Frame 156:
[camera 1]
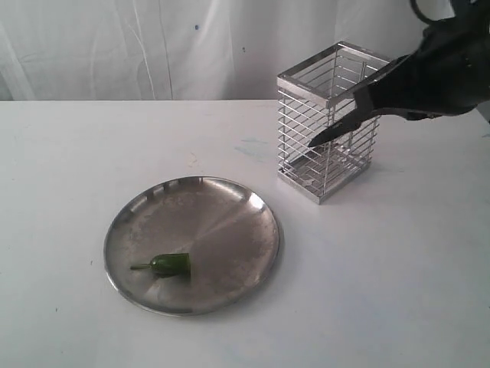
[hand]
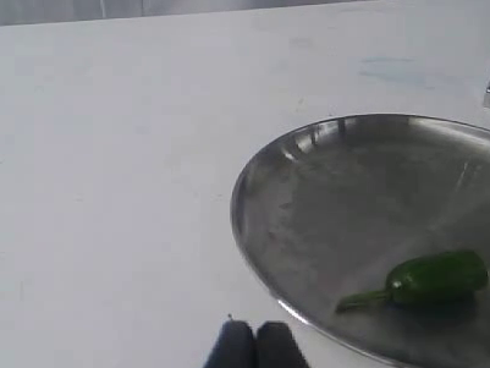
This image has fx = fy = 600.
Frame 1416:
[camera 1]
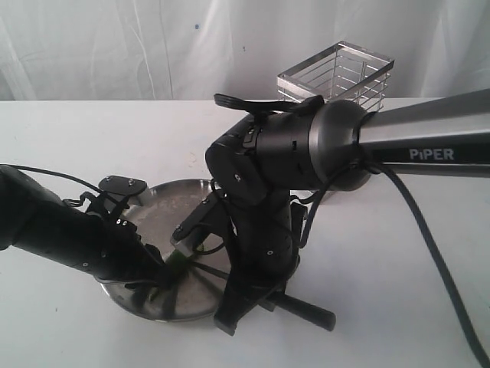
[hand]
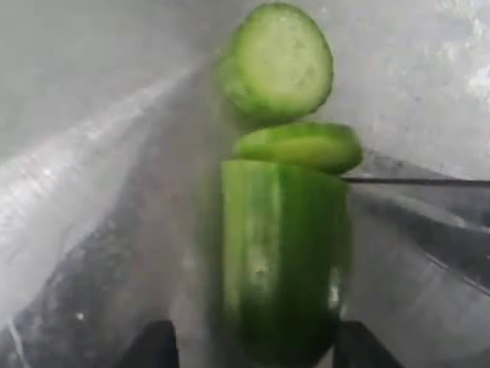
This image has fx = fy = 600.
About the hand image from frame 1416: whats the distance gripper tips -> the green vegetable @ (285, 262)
~2.5 centimetres.

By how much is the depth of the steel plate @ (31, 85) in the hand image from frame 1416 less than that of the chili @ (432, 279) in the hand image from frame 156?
20.0 centimetres.

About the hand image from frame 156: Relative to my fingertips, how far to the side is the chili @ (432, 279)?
Right: 9.9 centimetres.

